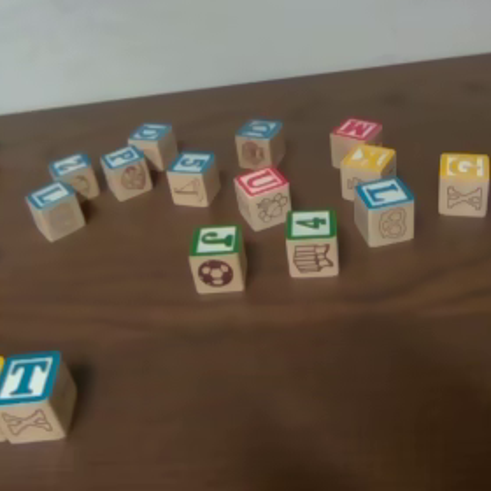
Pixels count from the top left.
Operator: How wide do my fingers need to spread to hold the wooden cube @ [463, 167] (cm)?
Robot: About 2.9 centimetres
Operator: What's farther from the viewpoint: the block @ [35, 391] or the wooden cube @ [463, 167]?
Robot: The wooden cube
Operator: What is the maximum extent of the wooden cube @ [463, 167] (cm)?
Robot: About 4.0 centimetres
